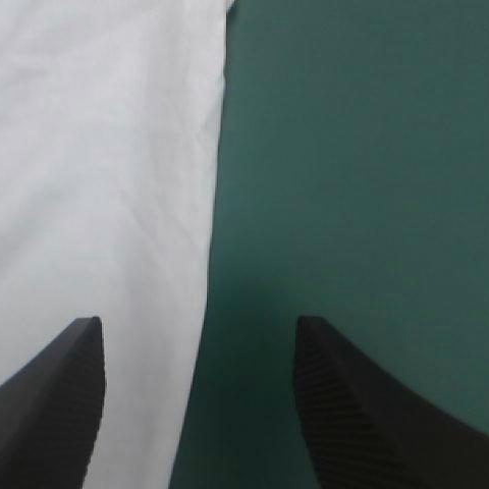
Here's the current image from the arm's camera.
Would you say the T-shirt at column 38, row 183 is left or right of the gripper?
Left
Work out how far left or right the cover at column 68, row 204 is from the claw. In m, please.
Left 0.05 meters
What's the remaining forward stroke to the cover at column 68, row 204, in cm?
8 centimeters
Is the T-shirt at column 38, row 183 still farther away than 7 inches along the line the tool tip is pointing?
Nope
